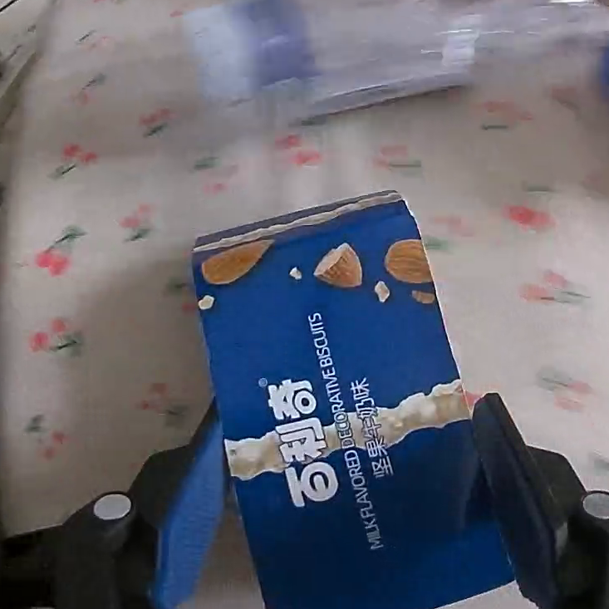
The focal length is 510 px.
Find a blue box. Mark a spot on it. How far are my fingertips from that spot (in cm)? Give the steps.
Where the fingertips would meet: pixel (362, 423), depth ≈ 12.9 cm
Blue box: pixel (360, 491), depth ≈ 9.8 cm
Forward = object depth − fingertip depth = 9.8 − 12.9 = -3.1 cm
Right of the fingertips ≈ 0.0 cm
Down from the fingertips ≈ 0.6 cm
Distance = √(forward² + right² + down²) = √((-3.1)² + 0.0² + 0.6²) = 3.2 cm
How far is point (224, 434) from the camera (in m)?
0.10
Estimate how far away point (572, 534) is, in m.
0.07
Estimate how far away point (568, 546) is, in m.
0.07
